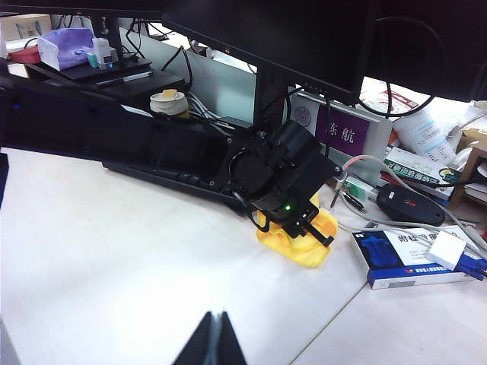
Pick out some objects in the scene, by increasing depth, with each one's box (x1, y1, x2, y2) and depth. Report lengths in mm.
black computer monitor: [163, 0, 377, 104]; 445 mm
white plastic connector: [426, 231, 466, 271]; 515 mm
blue and white box: [352, 226, 473, 289]; 519 mm
black computer monitor: [367, 0, 487, 101]; 632 mm
purple name plate: [315, 105, 370, 156]; 651 mm
cardboard box: [384, 148, 461, 200]; 652 mm
small white bottle: [393, 108, 455, 165]; 668 mm
cardboard box: [342, 176, 378, 203]; 669 mm
tape roll: [150, 89, 189, 116]; 765 mm
small white bottle: [92, 38, 113, 70]; 923 mm
cardboard box: [0, 14, 52, 42]; 1301 mm

